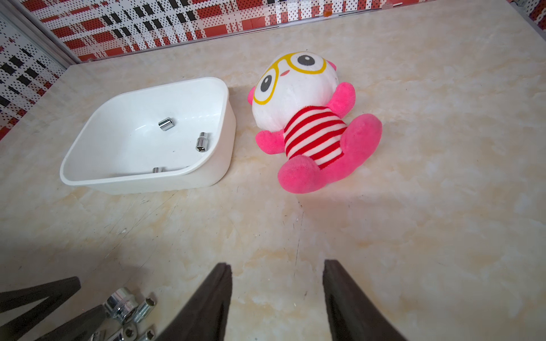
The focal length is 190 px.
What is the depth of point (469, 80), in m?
0.287
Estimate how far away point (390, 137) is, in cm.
26.6
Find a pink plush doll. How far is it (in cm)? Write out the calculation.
Position in the image: (301, 118)
Opposite edges: (266, 71), (348, 175)
Size in pixels = √((348 − 266)² + (175 − 71)²) = 132 px
Physical size ≈ 16.5 cm
Distance = focal length × physical size ÷ size in pixels = 190 × 16.5 ÷ 132 = 23.8 cm
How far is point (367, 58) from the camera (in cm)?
35.5
